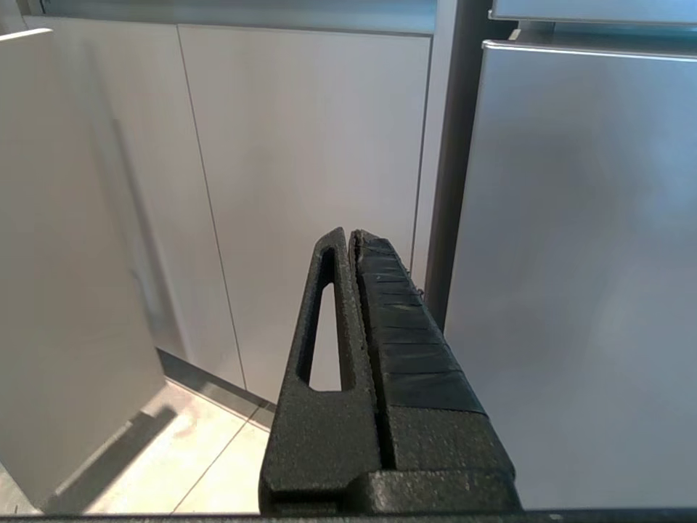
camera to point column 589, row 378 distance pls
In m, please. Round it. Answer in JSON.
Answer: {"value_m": 0.46}
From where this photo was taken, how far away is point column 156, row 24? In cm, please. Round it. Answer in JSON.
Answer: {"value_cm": 55}
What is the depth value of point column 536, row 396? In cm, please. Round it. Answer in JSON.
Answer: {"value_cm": 49}
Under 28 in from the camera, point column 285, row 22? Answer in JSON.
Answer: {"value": true}
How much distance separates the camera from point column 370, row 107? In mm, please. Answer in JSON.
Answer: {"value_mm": 500}
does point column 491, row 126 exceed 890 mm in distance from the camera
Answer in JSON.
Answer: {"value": false}
